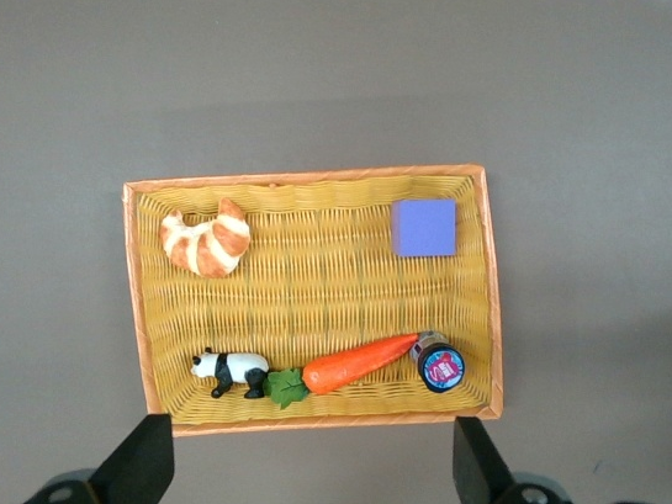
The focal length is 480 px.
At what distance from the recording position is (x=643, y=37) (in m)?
0.577

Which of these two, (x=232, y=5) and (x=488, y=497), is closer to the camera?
(x=488, y=497)

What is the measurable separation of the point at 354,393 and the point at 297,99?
1.184ft

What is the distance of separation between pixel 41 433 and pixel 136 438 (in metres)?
0.578

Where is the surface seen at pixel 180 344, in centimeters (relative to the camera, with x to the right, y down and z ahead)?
(-18.5, 11.0, 56.9)

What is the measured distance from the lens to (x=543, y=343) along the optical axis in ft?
1.924

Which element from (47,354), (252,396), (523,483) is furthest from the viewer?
(47,354)

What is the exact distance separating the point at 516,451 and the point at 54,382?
1.906 ft

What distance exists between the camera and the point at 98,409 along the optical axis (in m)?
0.587

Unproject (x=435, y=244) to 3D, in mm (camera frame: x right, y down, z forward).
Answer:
(108, -8, 515)

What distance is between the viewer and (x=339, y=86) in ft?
1.897

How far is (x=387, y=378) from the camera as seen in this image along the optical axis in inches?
22.70

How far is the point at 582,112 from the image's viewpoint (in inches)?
22.80

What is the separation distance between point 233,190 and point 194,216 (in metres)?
0.073

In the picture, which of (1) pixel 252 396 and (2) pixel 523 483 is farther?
(1) pixel 252 396

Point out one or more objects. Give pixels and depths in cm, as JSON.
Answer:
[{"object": "croissant", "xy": [206, 238], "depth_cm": 53.4}, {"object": "purple block", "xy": [424, 228], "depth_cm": 51.4}, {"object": "carrot", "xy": [359, 360], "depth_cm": 55.5}, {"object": "small bottle", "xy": [440, 367], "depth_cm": 49.6}, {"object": "tray", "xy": [136, 297], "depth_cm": 51.6}]

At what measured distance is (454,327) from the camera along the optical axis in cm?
57.1

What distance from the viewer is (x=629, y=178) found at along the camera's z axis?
0.581 metres
